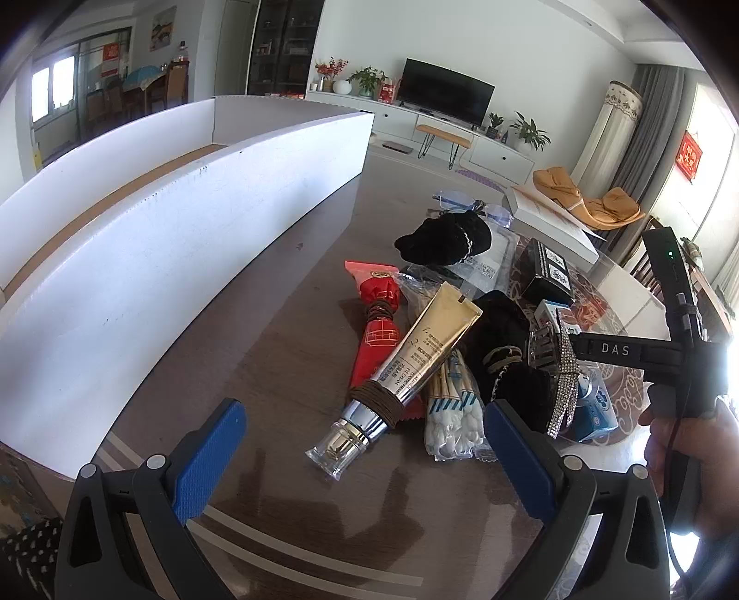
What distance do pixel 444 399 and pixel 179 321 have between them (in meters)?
0.170

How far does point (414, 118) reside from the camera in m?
2.179

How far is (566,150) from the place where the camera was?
1.910 meters

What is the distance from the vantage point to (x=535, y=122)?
1.877 m

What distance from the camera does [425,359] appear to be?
0.149m

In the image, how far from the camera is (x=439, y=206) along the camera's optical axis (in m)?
0.379

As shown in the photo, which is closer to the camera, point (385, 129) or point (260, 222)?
point (260, 222)

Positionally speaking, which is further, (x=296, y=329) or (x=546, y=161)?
(x=546, y=161)

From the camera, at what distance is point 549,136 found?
74.97 inches

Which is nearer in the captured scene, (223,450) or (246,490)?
(223,450)

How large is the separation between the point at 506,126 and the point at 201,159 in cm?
303.4

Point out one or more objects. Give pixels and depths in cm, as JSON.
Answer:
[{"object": "black pouch", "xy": [508, 351], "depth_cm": 16.5}, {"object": "long white open box", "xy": [162, 240], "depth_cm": 11.8}, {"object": "gold tube", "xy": [429, 341], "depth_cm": 15.6}, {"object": "red packet", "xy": [378, 323], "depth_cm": 17.4}, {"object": "rhinestone clip", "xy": [564, 369], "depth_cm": 14.6}]

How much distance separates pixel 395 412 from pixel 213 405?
104mm

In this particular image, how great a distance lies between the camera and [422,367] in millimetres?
146

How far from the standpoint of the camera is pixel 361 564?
0.344 feet

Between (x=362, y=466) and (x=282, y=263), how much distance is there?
0.563 ft

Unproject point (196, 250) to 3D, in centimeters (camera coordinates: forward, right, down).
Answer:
(15.0, -10.1, -4.3)

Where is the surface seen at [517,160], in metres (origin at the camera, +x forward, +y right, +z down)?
(2.130, 1.514, -1.548)
